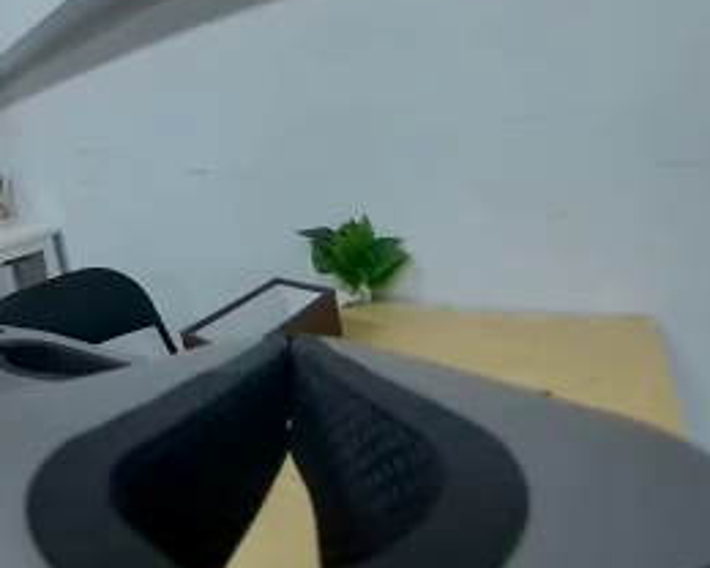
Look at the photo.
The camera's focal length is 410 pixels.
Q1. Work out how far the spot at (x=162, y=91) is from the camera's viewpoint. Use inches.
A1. roughly 36.0 inches

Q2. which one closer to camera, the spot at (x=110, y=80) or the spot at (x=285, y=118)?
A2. the spot at (x=285, y=118)

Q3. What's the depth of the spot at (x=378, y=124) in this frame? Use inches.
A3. roughly 27.1 inches

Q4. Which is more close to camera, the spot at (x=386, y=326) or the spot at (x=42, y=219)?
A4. the spot at (x=386, y=326)

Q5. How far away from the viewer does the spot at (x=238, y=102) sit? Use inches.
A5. roughly 31.8 inches

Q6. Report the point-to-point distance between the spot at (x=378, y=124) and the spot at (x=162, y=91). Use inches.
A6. roughly 24.8 inches

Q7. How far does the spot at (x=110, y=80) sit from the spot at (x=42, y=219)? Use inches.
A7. roughly 40.1 inches

